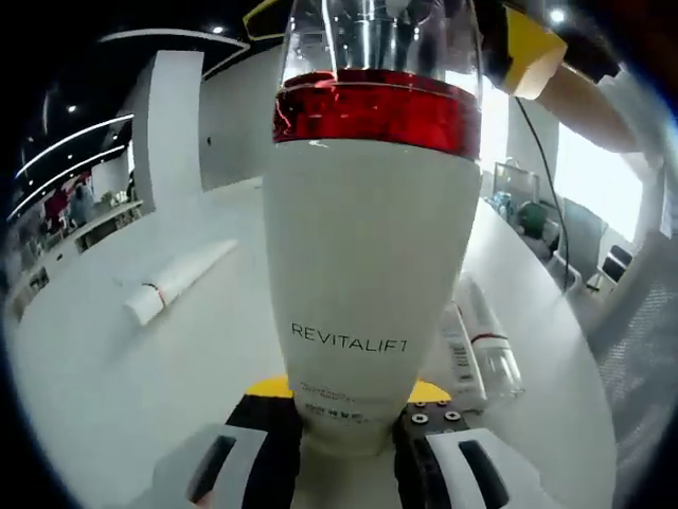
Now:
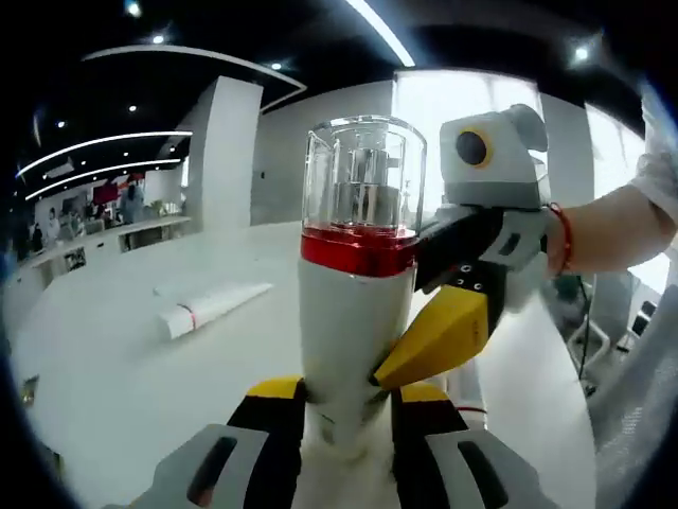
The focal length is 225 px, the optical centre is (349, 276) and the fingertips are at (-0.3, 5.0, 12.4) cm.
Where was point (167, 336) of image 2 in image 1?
[137, 324]
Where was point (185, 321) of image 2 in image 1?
[153, 302]
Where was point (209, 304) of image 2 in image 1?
[175, 276]
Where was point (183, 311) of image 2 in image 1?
[149, 290]
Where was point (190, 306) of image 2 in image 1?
[155, 283]
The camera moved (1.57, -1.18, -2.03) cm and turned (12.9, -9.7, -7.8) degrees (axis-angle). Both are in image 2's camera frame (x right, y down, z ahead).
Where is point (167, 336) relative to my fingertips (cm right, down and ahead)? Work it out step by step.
Match in image 1: (137, 324)
Lens distortion: too large to triangulate
Depth by eye: about 18.7 cm
Right of the camera: about -20.7 cm
Down from the camera: about 6.8 cm
Offset = (right, down, depth) - fingertips = (-20.7, 6.8, 18.7) - (-0.3, 5.0, 12.4) = (-20.4, 1.8, 6.3) cm
Between the fingers? no
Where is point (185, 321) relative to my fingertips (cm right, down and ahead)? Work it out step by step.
Match in image 1: (153, 302)
Lens distortion: too large to triangulate
Depth by eye: about 18.9 cm
Right of the camera: about -17.5 cm
Down from the camera: about 4.8 cm
Offset = (right, down, depth) - fingertips = (-17.5, 4.8, 18.9) - (-0.3, 5.0, 12.4) = (-17.2, -0.2, 6.5) cm
Between the fingers? no
